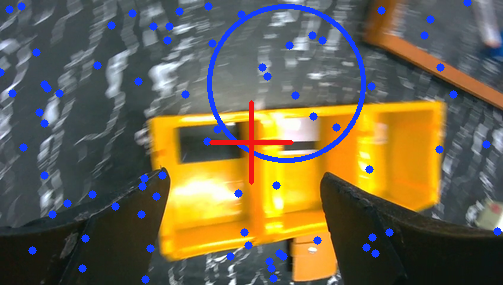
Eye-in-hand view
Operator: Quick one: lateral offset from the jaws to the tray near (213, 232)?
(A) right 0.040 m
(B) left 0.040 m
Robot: B
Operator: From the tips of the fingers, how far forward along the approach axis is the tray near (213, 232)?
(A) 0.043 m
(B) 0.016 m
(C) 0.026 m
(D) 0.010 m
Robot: A
